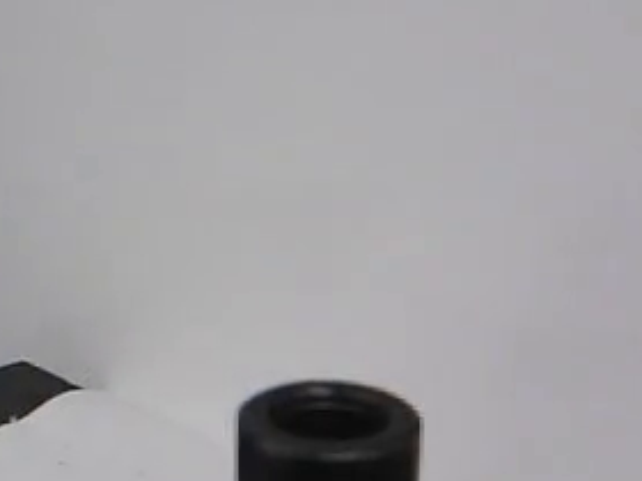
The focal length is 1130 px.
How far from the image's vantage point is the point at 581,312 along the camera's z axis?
2.205 feet

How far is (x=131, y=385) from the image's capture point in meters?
0.827

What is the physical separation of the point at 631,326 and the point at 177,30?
345 mm

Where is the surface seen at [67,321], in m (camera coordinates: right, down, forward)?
(-0.189, 0.061, 0.840)

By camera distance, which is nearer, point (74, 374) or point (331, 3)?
point (331, 3)

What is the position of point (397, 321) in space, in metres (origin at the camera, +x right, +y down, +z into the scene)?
(0.049, 0.052, 0.725)

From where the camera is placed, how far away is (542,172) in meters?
0.665

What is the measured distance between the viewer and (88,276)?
823 mm

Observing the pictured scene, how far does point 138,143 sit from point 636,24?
339mm

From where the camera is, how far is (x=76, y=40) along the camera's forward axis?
2.574ft

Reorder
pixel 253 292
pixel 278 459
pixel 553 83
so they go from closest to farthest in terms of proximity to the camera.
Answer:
pixel 278 459
pixel 553 83
pixel 253 292

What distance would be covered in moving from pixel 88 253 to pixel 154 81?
5.52 inches

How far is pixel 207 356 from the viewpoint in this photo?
2.604 ft

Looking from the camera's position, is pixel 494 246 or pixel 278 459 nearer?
pixel 278 459

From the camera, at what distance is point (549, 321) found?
68.2 centimetres

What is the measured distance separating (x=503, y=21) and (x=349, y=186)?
141mm

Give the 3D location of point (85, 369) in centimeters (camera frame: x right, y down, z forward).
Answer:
(-17.6, 9.7, 84.2)

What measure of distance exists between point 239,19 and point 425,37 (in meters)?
0.127

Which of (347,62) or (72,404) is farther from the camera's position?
(72,404)

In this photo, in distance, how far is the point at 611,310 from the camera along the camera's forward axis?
2.180 feet

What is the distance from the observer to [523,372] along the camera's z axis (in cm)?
69.4

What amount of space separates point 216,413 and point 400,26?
30.3 centimetres

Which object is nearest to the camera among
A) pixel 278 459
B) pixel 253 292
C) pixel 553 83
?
pixel 278 459
